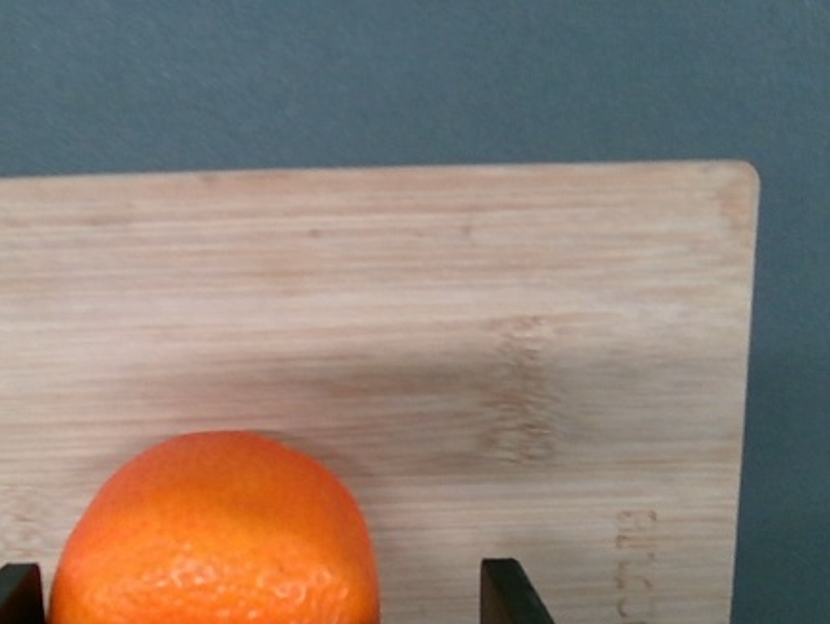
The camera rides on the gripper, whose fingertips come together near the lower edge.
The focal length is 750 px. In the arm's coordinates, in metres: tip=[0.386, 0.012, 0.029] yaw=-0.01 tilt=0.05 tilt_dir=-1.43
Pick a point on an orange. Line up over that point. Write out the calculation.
Orange: pixel (215, 597)
Where the gripper would land: (265, 610)
Offset right in the picture ≈ -0.006 m
Offset up in the picture ≈ 0.021 m
Picture right, in the arm's axes = (cos(yaw), sin(yaw)) = (cos(-0.01), sin(-0.01)) = (1.000, -0.010)
Picture up, in the arm's axes = (-sin(yaw), cos(yaw)) = (0.010, 1.000)
Move = offset right × picture right + offset up × picture up = -0.006 × (1.000, -0.010) + 0.021 × (0.010, 1.000) = (-0.006, 0.021) m
New position = tip + move = (0.386, 0.012) + (-0.006, 0.021) = (0.380, 0.033) m
Distance to move = √((-0.006)² + 0.021²) = 0.022 m
Lined up to begin with (within 0.02 m)? 0.022 ≥ 0.02, so no
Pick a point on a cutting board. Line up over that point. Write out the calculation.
Cutting board: pixel (506, 348)
Where the gripper would land: (265, 610)
Offset right in the picture ≈ 0.056 m
Offset up in the picture ≈ 0.055 m
Picture right, in the arm's axes = (cos(yaw), sin(yaw)) = (cos(-0.01), sin(-0.01)) = (1.000, -0.010)
Picture up, in the arm's axes = (-sin(yaw), cos(yaw)) = (0.010, 1.000)
Move = offset right × picture right + offset up × picture up = 0.056 × (1.000, -0.010) + 0.055 × (0.010, 1.000) = (0.057, 0.054) m
New position = tip + move = (0.386, 0.012) + (0.057, 0.054) = (0.443, 0.066) m
Distance to move = √(0.057² + 0.054²) = 0.079 m
Lined up to begin with (within 0.02 m)? 0.079 ≥ 0.02, so no
